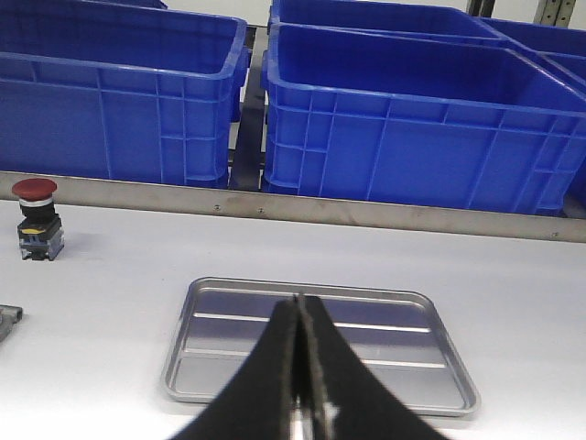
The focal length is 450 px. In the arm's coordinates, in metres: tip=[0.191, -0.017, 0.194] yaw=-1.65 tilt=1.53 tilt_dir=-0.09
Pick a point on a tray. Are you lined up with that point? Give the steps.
Tray: at (394, 329)
Going straight down, the gripper lands: below the picture
Offset right in the picture ≈ 0.105 m
Offset up in the picture ≈ 0.244 m
Picture right, in the arm's axes = (cos(yaw), sin(yaw)) = (cos(-1.65), sin(-1.65)) = (-0.079, -0.997)
Picture up, in the arm's axes = (-sin(yaw), cos(yaw)) = (0.997, -0.079)
Move = offset right * picture right + offset up * picture up = 0.105 * (-0.079, -0.997) + 0.244 * (0.997, -0.079) = (0.235, -0.124) m
Goal = tip + move = (0.191, -0.017) + (0.235, -0.124) = (0.426, -0.141) m
Distance to move = sqrt(0.235^2 + (-0.124)^2) = 0.266 m
Lined up (within 0.02 m)? 0.266 >= 0.02, so no
